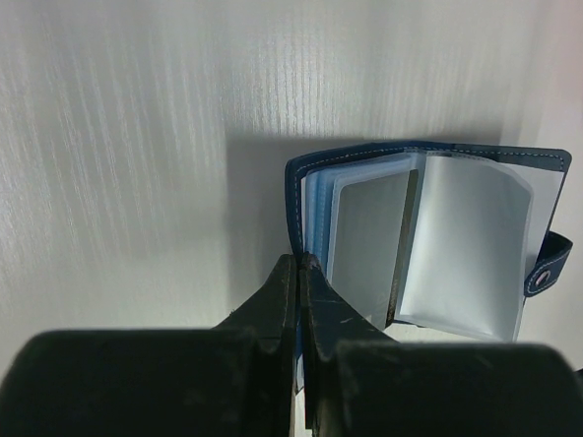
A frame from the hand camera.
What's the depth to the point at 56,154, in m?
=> 0.129m.
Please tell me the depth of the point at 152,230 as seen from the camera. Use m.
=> 0.152m.
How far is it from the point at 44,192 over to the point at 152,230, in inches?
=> 1.5in.
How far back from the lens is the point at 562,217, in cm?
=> 24.7cm.
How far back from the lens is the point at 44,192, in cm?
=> 13.3cm.
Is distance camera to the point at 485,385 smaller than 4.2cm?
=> Yes.
